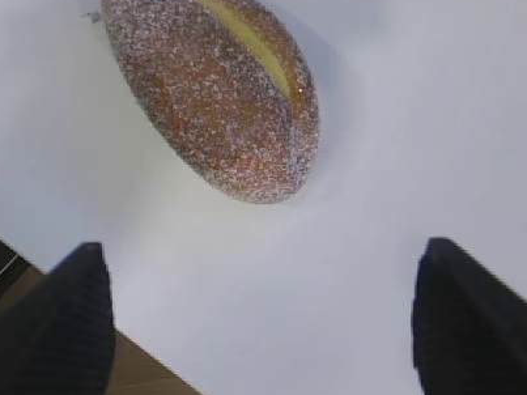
**Left or right: which way must the jaws travel to line up with the bread at column 215, row 69? Use a full sentence.**
To line up with the bread at column 215, row 69, the gripper must shift left.

**Report the distance the bread at column 215, row 69 lies ahead of the fingertips along the gripper's heading. Use millimeters. Use a full sentence.**
To be level with the bread at column 215, row 69, the gripper must still advance 114 millimeters.

